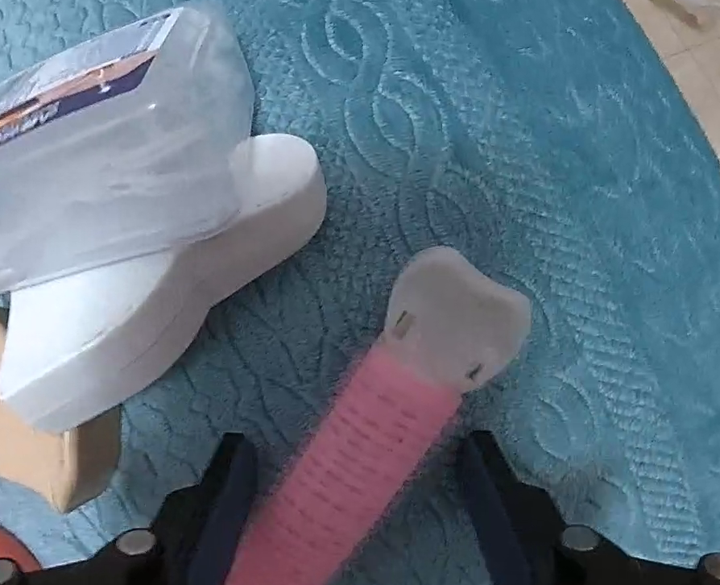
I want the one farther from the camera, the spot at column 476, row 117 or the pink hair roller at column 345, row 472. the spot at column 476, row 117
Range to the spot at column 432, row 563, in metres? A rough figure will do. 0.12 m
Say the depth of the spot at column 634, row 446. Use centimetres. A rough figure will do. 11 cm
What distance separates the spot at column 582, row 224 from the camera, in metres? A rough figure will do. 0.12 m
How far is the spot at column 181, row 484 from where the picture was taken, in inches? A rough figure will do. 5 in
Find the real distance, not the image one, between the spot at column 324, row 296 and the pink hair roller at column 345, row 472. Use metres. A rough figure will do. 0.04 m
